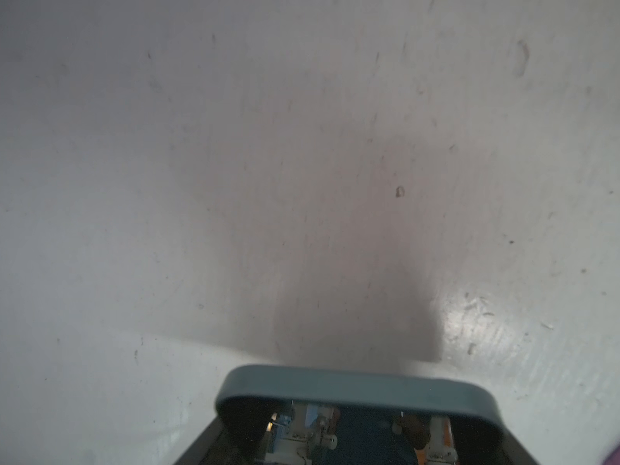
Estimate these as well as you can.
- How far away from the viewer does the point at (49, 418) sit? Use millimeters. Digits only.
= 149
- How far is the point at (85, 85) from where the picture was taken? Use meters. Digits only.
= 0.103
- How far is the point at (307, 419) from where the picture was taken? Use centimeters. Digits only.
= 7.7
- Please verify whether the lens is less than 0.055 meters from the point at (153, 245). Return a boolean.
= False
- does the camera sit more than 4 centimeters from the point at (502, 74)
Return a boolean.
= True
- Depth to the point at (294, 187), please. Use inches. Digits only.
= 3.7
